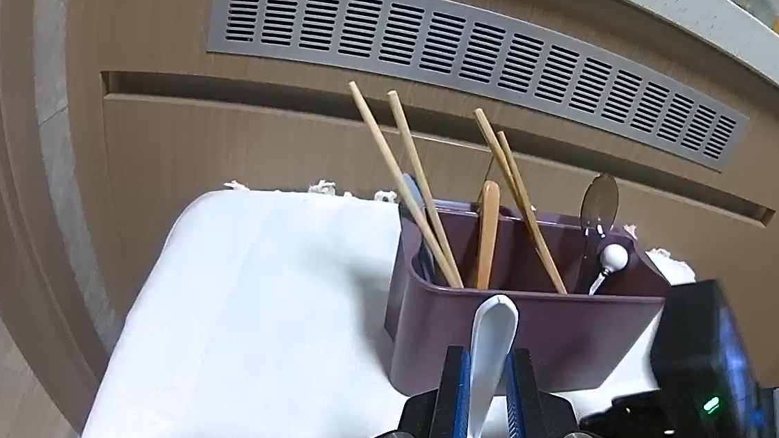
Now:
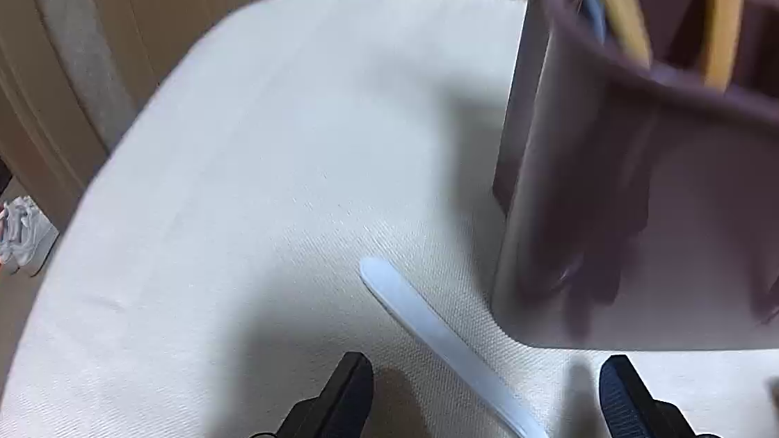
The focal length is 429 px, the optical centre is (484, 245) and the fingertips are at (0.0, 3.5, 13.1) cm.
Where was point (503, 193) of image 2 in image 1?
[391, 329]
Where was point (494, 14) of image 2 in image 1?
[374, 213]
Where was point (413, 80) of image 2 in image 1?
[331, 263]
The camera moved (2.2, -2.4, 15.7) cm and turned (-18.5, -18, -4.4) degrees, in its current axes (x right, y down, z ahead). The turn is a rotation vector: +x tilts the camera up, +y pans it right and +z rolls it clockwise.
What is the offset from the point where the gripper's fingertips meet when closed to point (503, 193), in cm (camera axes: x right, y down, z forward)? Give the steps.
Match in image 1: (391, 329)
Lens distortion: too large to triangulate
Depth ≈ 15.7 cm
Right of the camera = (x - centre x) · depth / focal length = (503 - 484) · 15.7 / 429 = 0.7 cm
Down from the camera = (y - centre y) · depth / focal length = (193 - 245) · 15.7 / 429 = -1.9 cm
From the fingertips = (right, down, depth) - fingertips = (0.7, -1.9, 15.7) - (0.0, 3.5, 13.1) = (0.7, -5.4, 2.6) cm
If I closed now, would that point be between the fingertips? no
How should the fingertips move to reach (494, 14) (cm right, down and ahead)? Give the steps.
Match in image 1: (374, 213)
Lens distortion: too large to triangulate
Depth ≈ 23.8 cm
Right of the camera ≈ 0.6 cm
Down from the camera ≈ -14.3 cm
From the fingertips = (right, down, depth) - fingertips = (0.6, -14.3, 23.8) - (0.0, 3.5, 13.1) = (0.6, -17.8, 10.7) cm
If I closed now, would that point be between the fingertips? no
